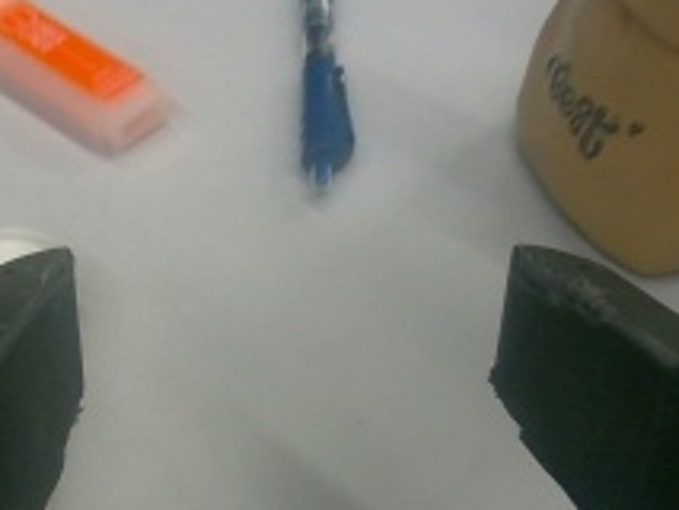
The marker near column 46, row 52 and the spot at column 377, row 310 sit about 135 millimetres from each other.
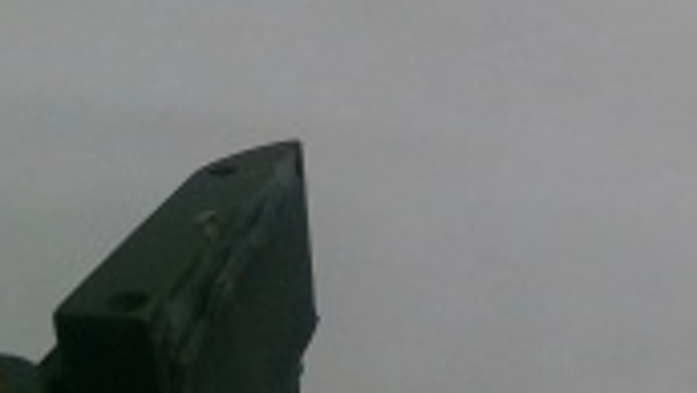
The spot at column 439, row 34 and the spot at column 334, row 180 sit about 59 millimetres from each other.
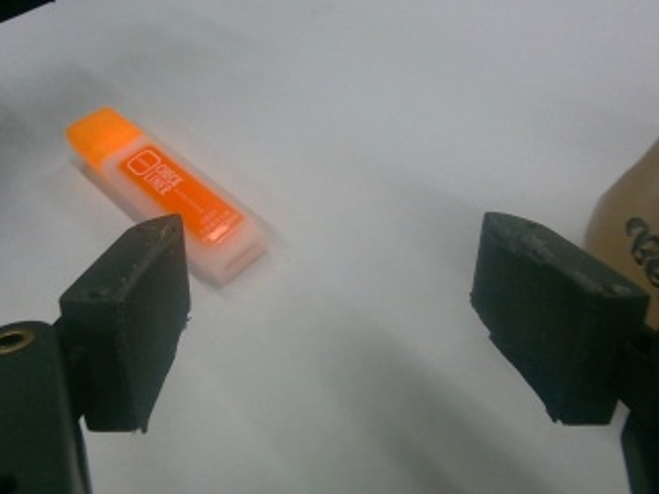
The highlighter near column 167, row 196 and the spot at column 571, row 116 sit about 174 millimetres from each other.
